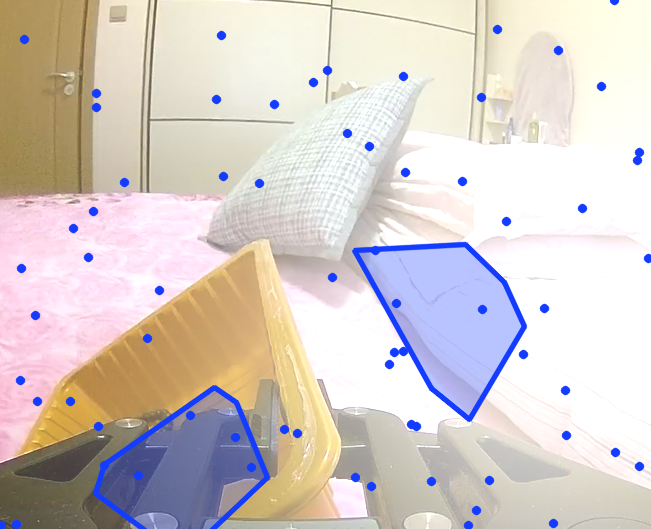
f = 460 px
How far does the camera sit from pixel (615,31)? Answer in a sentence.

The camera sees pixel (615,31) at a depth of 1.42 m.

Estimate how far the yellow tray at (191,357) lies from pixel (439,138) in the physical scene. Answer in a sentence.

The 3D distance between pixel (439,138) and the yellow tray at (191,357) comes to 0.83 m.

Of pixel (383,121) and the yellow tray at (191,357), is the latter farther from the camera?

Nope

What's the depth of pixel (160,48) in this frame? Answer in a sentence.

The camera's distance to pixel (160,48) comes out to 1.97 m.

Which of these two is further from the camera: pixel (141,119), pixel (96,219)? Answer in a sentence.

Comparing pixel (96,219) and pixel (141,119), the more distant object is pixel (141,119).

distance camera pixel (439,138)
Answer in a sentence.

The camera's distance to pixel (439,138) comes out to 0.99 m.

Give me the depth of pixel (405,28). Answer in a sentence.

The depth of pixel (405,28) is 2.22 m.

